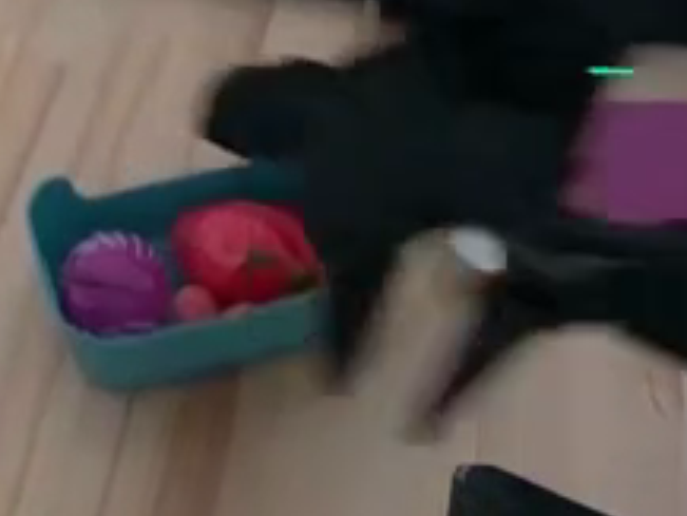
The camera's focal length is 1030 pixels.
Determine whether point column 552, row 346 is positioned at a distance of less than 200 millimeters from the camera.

No.

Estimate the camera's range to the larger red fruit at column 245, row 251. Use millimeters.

About 484 millimeters.

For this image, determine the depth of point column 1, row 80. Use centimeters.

About 58.9 centimeters.

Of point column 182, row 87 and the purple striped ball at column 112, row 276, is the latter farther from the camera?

No.

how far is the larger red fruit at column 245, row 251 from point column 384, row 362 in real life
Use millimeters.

About 88 millimeters.

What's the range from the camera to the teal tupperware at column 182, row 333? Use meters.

About 0.442 meters.

